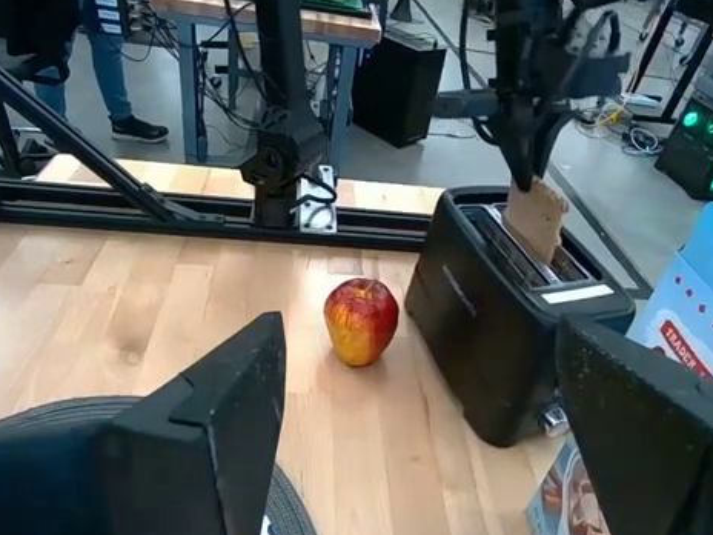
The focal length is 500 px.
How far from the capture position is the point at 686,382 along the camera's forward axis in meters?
0.070

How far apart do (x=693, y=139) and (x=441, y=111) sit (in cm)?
327.3

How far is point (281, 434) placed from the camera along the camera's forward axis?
461 millimetres

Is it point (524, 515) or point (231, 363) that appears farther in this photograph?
point (524, 515)

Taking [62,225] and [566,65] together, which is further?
[62,225]

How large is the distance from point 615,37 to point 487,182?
7.719ft

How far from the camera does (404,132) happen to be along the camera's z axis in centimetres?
279.2

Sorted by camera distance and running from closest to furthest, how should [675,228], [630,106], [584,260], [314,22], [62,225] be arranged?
[584,260] → [62,225] → [314,22] → [675,228] → [630,106]

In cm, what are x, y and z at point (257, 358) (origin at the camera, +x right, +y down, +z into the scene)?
(-1.6, 1.5, 8.4)

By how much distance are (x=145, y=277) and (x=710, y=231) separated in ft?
1.834

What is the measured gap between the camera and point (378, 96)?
281.8cm

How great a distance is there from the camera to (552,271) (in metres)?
0.453

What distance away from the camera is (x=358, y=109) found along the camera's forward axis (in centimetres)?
296.8

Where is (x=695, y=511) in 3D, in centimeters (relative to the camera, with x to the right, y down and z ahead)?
(4.3, 3.1, 6.1)

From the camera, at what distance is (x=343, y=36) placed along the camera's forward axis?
1.744 metres

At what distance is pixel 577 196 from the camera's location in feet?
8.896

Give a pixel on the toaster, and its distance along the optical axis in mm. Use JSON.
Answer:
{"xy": [483, 322], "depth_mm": 470}

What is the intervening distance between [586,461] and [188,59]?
195.0 cm
